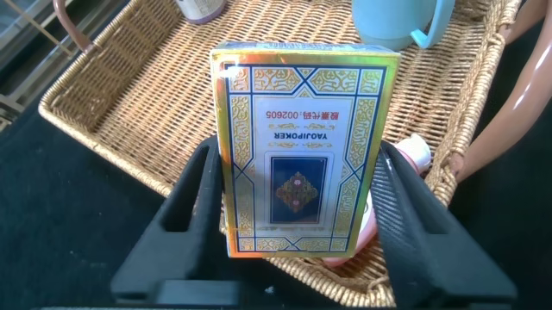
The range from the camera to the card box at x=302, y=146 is 11.5 cm.
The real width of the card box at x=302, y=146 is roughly 6.6 cm.
